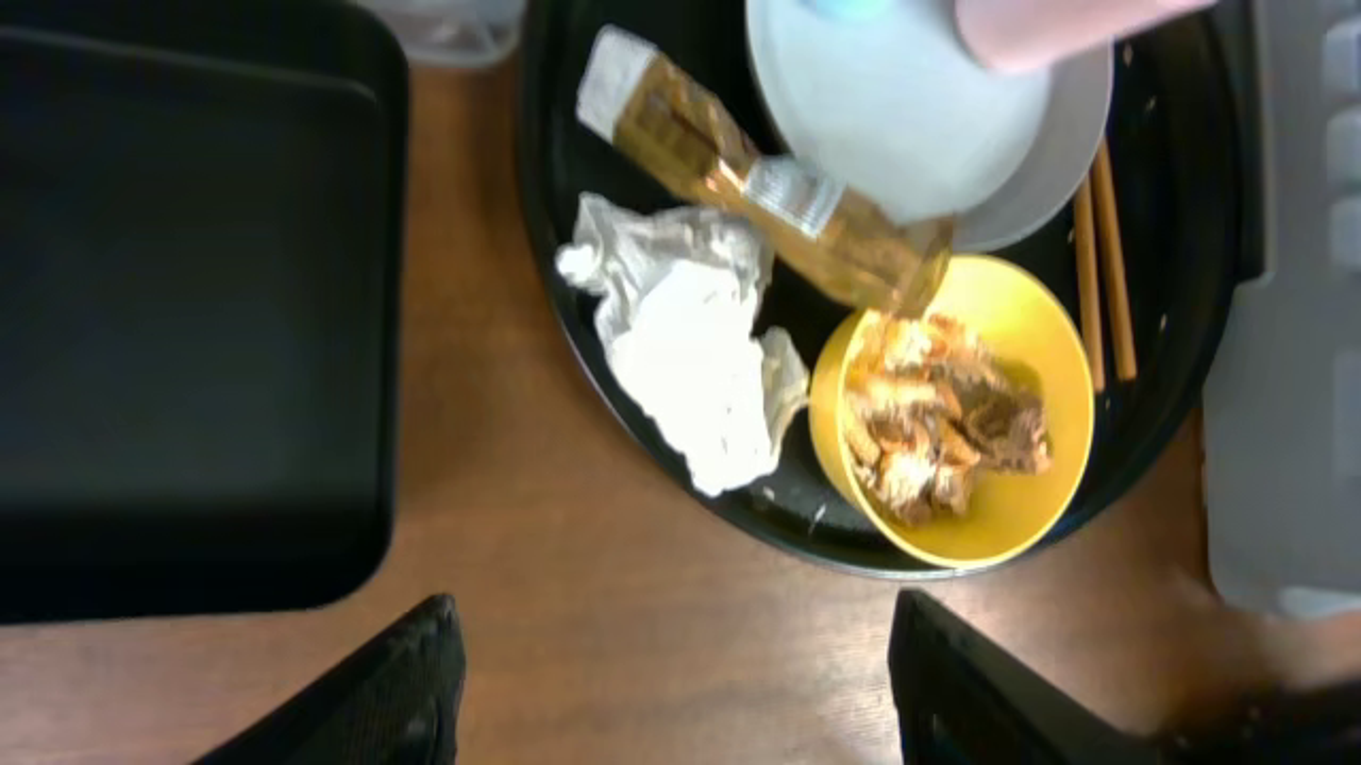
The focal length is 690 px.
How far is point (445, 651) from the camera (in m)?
0.09
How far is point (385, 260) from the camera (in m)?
0.25
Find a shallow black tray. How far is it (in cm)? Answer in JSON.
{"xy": [173, 319], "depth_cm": 23.1}
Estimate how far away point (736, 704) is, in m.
0.29
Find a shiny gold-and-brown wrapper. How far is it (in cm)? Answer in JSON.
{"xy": [724, 171], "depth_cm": 23.4}
